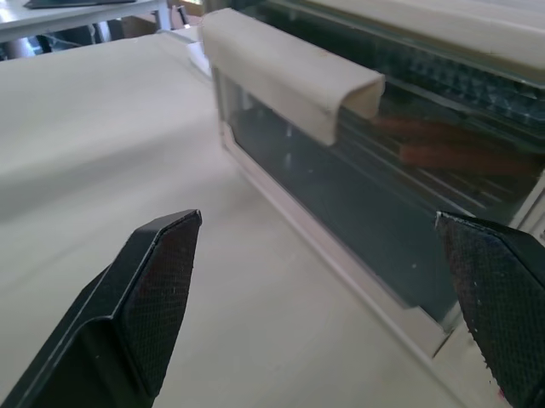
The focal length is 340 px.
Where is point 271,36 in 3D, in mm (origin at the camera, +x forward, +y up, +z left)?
(179, 90, -1)

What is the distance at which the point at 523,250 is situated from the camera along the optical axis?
70 millimetres

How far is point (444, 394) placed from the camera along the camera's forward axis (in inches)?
7.53

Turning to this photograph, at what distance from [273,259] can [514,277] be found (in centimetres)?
21.5

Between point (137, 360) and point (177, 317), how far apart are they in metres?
0.02

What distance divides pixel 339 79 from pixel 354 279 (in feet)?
0.50

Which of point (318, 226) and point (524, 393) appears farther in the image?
point (318, 226)

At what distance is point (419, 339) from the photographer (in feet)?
0.65

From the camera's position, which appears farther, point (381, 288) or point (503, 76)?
point (381, 288)

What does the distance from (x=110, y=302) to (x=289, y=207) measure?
230 mm

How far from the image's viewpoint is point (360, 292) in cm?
24.2

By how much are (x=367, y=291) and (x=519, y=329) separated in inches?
6.90

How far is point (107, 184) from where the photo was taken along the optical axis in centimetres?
35.6

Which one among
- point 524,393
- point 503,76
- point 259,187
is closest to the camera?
point 524,393

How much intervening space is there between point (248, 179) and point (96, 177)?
6.53 inches

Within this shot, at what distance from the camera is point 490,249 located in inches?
2.98

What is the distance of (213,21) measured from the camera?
0.21 meters

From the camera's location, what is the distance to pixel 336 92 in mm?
134

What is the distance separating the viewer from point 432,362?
0.647 ft

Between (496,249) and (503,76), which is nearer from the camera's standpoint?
(496,249)

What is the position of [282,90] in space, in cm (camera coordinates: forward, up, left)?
(16.1, 5.4, -0.7)

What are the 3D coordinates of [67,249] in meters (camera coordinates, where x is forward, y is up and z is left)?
(0.288, -0.039, 0.173)

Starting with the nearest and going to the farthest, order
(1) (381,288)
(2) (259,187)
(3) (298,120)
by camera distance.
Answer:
(3) (298,120)
(1) (381,288)
(2) (259,187)
